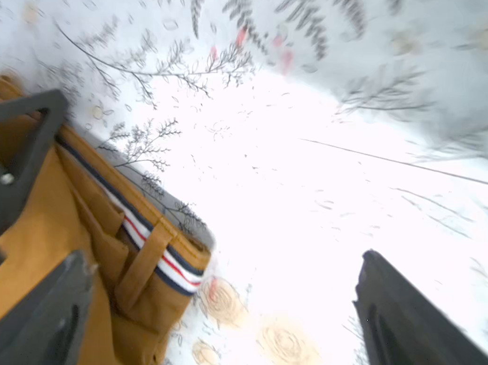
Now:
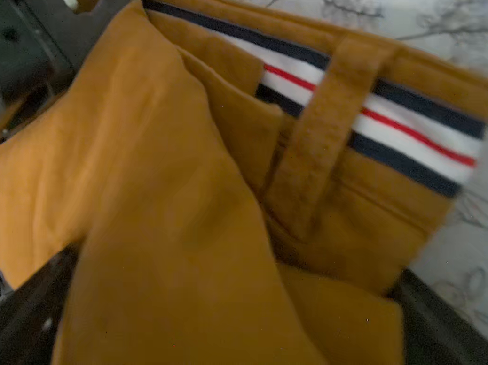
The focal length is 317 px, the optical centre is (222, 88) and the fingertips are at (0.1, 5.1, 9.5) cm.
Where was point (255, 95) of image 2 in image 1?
[116, 236]
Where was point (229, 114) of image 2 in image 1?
[102, 248]
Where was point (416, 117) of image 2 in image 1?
[180, 265]
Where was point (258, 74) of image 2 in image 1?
[120, 222]
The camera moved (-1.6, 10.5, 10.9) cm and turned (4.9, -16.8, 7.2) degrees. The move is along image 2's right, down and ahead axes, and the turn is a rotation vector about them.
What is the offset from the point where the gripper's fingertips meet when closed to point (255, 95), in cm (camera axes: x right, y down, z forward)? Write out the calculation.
In image 1: (116, 236)
Lens distortion: small, but non-square pixels can throw off triangulation
Estimated depth ~ 10.5 cm
Right of the camera = (x - centre x) * depth / focal length = (255 - 222) * 10.5 / 317 = 1.1 cm
Down from the camera = (y - centre y) * depth / focal length = (95 - 88) * 10.5 / 317 = 0.2 cm
From the fingertips = (right, down, depth) - fingertips = (1.1, 0.2, 10.5) - (0.1, 5.1, 9.5) = (1.0, -4.9, 1.0) cm
Between the fingers? no
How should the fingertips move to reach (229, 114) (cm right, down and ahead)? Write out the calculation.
In image 1: (102, 248)
Lens distortion: small, but non-square pixels can throw off triangulation
Estimated depth ~ 9.9 cm
Right of the camera = (x - centre x) * depth / focal length = (229 - 222) * 9.9 / 317 = 0.2 cm
Down from the camera = (y - centre y) * depth / focal length = (114 - 88) * 9.9 / 317 = 0.8 cm
From the fingertips = (right, down, depth) - fingertips = (0.2, 0.8, 9.9) - (0.1, 5.1, 9.5) = (0.1, -4.3, 0.4) cm
Between the fingers? no
